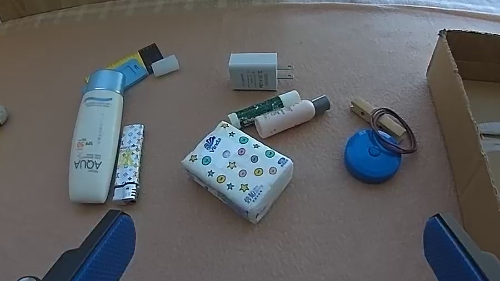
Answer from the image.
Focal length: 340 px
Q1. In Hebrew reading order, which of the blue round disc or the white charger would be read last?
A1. the white charger

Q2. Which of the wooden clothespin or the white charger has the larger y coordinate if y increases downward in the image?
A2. the wooden clothespin

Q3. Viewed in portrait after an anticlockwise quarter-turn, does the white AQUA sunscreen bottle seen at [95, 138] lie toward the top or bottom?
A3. bottom

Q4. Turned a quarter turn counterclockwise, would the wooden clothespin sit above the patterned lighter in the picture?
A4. yes

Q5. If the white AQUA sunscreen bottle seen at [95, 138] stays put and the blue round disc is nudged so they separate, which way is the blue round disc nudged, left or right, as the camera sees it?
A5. right

